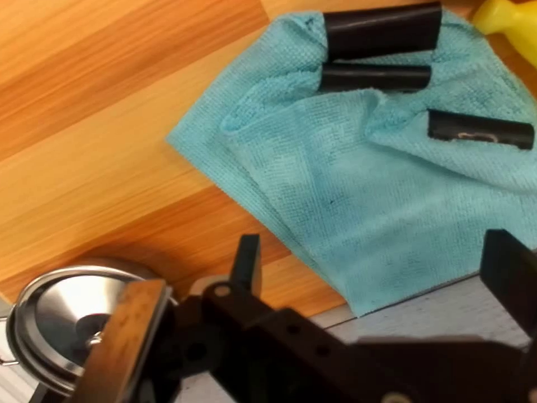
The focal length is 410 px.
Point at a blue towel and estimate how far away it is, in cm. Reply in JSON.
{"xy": [377, 197], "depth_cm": 20.7}
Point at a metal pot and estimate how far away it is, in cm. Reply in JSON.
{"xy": [64, 307], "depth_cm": 23.2}
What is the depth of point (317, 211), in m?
0.211
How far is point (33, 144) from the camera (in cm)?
21.6
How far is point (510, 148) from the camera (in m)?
0.184
